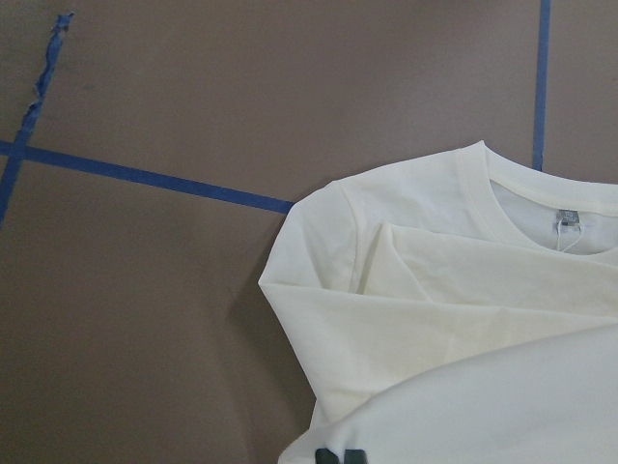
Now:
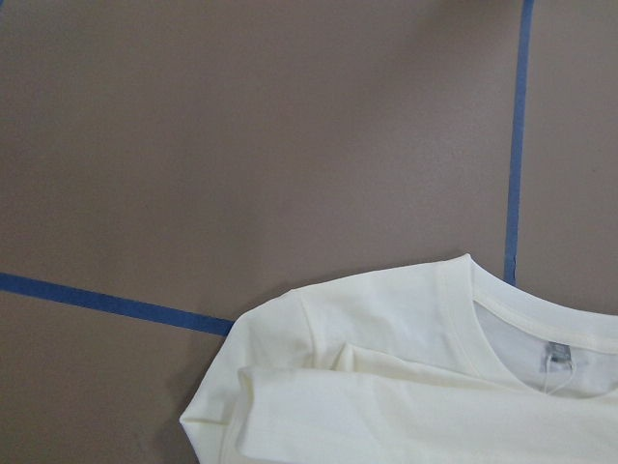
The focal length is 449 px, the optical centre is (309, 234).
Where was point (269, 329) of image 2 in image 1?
[319, 214]
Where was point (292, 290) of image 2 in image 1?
[333, 181]
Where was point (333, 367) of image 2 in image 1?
[375, 241]
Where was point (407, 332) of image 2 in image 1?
[434, 209]
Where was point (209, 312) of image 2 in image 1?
[267, 206]
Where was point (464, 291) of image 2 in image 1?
[481, 172]
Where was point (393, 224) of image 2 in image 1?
[413, 122]
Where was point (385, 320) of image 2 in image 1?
[415, 200]
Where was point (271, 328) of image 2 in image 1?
[320, 213]
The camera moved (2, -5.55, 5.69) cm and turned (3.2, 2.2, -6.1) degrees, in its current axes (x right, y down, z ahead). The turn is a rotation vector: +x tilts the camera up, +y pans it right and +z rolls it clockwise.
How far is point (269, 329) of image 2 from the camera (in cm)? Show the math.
Same point in image 1: (319, 214)
Lens distortion: small
Corrected for the turn = (319, 214) rotated by (-3.2, -2.2, 6.1) degrees = (303, 239)
Disparity in y = 239 - 329 = -90 px
Pixels from centre = 239 - 234 = 5 px
Depth = (focal length × move down - pixels from centre × move ahead) / disparity = (449 × (-5.55) - 5 × 5.69) / (-90) = (-2491.95 - 28.45) / (-90) = -2520.4 / (-90) = 28.0 cm
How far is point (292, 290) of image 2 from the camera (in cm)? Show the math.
Same point in image 1: (333, 181)
Lens distortion: small
Corrected for the turn = (333, 181) rotated by (-3.2, -2.2, 6.1) degrees = (320, 208)
Disparity in y = 208 - 290 = -82 px
Pixels from centre = 208 - 234 = -26 px
Depth = (focal length × move down - pixels from centre × move ahead) / disparity = (449 × (-5.55) - (-26) × 5.69) / (-82) = (-2491.95 - (-147.94)) / (-82) = -2344.01 / (-82) = 28.6 cm
